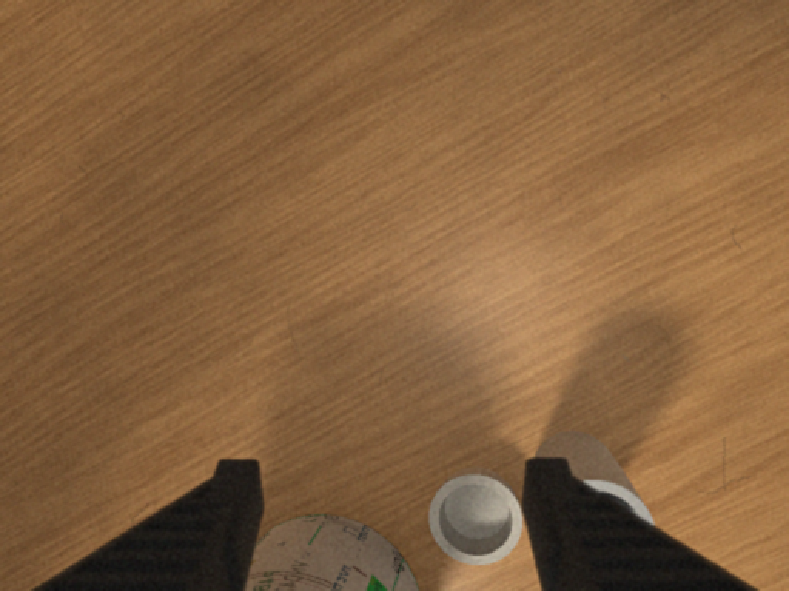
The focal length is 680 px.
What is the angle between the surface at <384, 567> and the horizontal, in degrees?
90

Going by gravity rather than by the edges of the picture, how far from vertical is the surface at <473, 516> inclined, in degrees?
90

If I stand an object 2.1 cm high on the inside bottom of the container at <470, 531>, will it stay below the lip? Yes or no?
No

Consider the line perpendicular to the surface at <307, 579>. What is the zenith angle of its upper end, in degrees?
90

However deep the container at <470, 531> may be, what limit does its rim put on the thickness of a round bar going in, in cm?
2.6

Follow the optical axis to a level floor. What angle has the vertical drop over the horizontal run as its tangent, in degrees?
80

